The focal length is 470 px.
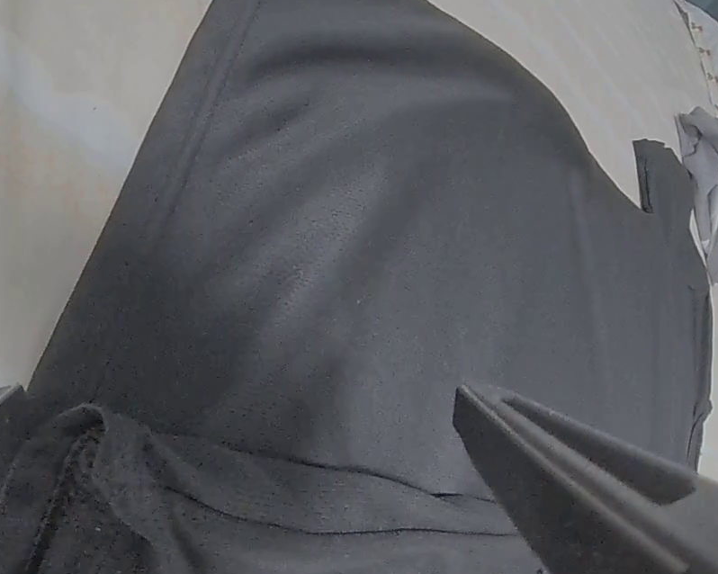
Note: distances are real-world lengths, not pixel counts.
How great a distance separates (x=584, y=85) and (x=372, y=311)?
1.024ft

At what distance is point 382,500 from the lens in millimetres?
150

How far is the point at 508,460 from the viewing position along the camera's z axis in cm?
8.8

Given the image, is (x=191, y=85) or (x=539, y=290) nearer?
(x=191, y=85)

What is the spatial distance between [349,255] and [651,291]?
0.320 meters

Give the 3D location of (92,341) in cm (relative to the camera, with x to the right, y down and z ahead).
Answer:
(-6.3, 1.6, 10.3)

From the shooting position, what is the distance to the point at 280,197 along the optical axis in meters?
0.142

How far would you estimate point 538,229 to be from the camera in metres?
0.237

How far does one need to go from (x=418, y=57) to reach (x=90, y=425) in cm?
17.8

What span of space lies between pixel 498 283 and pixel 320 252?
0.303 feet

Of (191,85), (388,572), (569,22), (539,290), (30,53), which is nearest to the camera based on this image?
(30,53)

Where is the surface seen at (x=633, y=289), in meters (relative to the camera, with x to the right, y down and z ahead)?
(0.199, 0.009, 0.333)

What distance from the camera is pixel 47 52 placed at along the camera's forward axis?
3.85 inches

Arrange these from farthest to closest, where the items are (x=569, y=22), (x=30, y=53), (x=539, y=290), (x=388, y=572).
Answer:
(x=569, y=22), (x=539, y=290), (x=388, y=572), (x=30, y=53)

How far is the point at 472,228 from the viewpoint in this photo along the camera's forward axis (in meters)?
0.196

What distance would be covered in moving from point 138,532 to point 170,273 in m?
0.066

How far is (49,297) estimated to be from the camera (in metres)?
0.100

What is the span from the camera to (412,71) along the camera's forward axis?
0.180 meters

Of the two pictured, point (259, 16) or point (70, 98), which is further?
point (259, 16)

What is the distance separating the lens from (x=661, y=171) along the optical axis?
43.8cm

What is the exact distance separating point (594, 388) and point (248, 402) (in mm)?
219

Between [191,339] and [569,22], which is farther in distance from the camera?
[569,22]

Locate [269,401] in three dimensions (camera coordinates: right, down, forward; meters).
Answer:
(-0.023, 0.032, 0.129)
